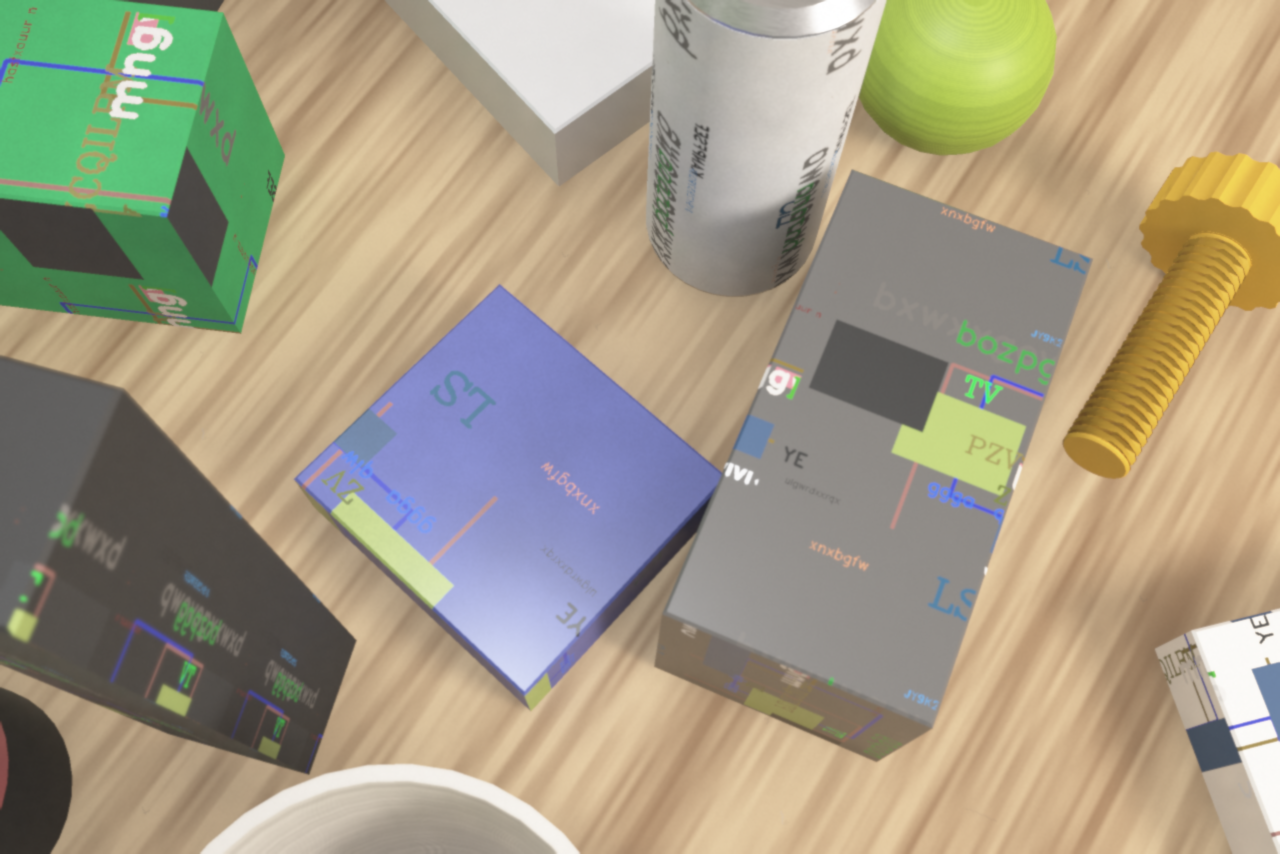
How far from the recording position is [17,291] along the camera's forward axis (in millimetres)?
387

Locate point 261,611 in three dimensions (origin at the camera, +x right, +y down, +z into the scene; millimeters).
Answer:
(-80, 39, 279)

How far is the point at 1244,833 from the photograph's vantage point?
1.117ft

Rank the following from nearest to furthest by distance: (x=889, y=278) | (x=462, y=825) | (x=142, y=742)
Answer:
(x=462, y=825), (x=889, y=278), (x=142, y=742)

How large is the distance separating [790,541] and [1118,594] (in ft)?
0.402

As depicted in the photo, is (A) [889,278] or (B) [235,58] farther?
(B) [235,58]

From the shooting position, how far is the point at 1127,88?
0.433 m

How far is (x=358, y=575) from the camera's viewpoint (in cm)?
37.2

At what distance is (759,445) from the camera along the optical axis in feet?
1.033

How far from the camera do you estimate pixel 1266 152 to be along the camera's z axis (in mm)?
426

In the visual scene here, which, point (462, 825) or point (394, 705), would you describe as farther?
point (394, 705)

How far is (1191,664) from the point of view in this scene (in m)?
0.349

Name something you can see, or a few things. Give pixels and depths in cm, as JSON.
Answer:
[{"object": "bolt", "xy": [1209, 270], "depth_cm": 37.4}]

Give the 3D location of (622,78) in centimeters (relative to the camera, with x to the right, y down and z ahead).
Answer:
(-0.5, -10.4, 39.4)

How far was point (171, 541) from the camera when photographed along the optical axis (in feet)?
0.732

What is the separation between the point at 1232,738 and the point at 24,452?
29.0 cm

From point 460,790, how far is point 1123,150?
0.995 feet

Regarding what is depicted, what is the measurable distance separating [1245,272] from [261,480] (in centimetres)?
28.9
